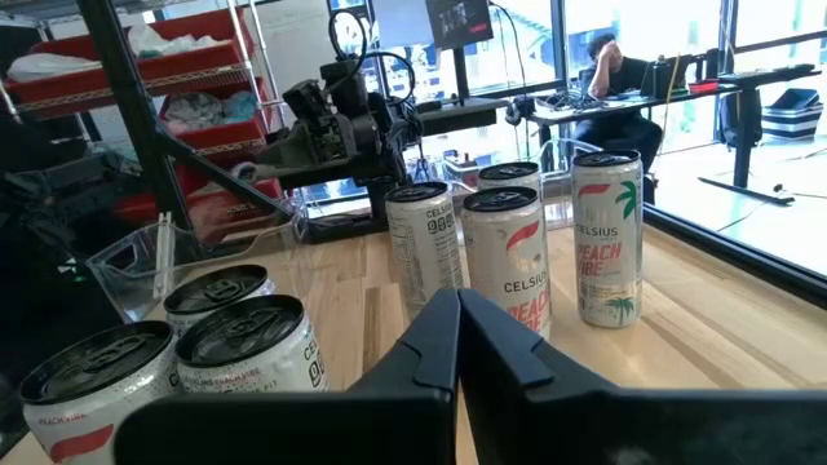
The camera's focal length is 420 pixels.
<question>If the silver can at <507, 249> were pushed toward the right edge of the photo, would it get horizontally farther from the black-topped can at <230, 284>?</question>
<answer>yes</answer>
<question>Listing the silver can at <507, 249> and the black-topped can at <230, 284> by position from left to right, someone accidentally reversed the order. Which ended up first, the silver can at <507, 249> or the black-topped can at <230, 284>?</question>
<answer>the silver can</answer>
